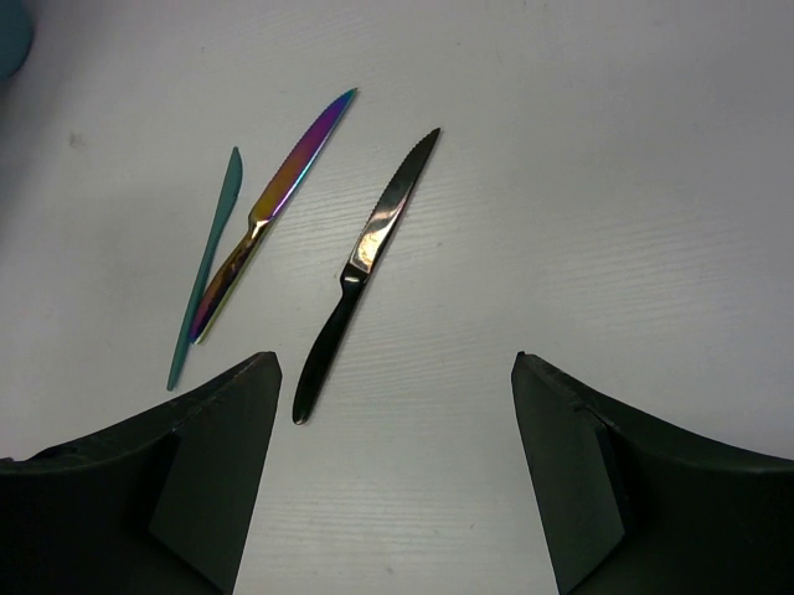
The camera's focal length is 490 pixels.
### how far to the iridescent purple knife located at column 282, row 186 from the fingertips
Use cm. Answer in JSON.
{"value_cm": 23.3}

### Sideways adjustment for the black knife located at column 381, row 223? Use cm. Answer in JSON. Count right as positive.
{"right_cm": -0.9}

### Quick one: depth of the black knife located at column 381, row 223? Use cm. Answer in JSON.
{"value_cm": 32.1}

